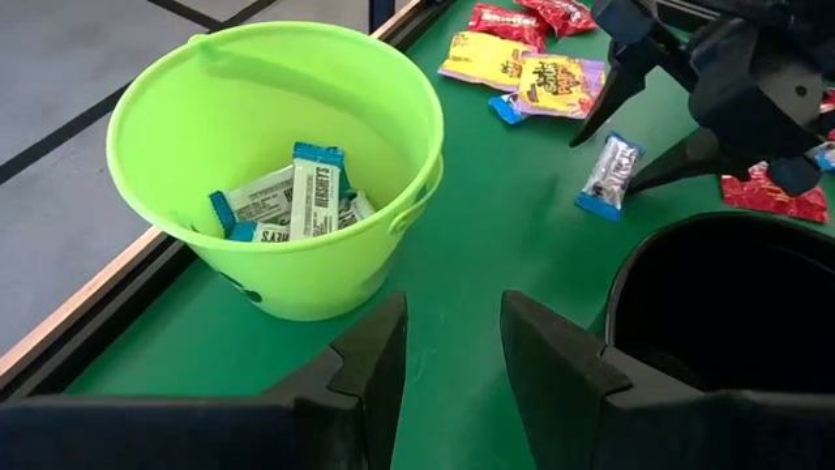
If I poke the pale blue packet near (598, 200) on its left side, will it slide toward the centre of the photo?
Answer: no
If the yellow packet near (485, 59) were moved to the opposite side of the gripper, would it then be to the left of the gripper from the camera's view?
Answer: yes
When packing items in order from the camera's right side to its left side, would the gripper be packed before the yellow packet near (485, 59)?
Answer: no
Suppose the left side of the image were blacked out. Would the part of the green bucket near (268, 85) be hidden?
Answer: yes
